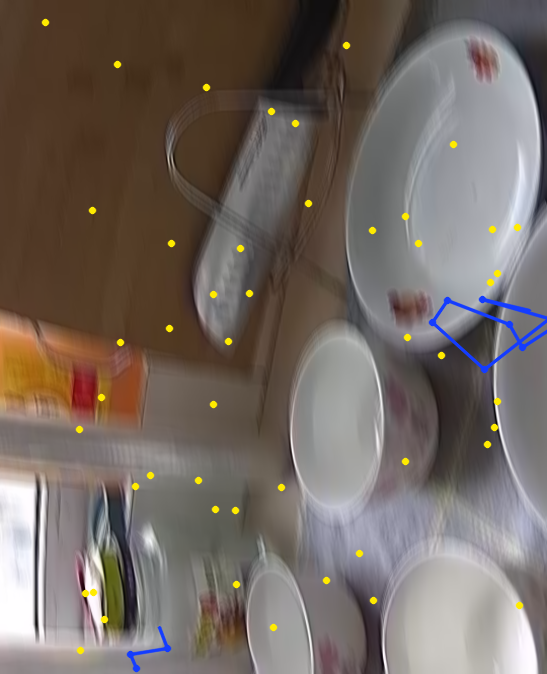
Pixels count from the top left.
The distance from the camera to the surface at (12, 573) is 80 cm.
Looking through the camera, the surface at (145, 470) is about 58 cm away.
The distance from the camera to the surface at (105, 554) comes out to 59 cm.
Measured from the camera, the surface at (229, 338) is 55 cm away.
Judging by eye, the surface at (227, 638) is 59 cm from the camera.
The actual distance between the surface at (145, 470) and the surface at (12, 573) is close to 34 cm.
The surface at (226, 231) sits 52 cm from the camera.
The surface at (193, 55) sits 50 cm from the camera.
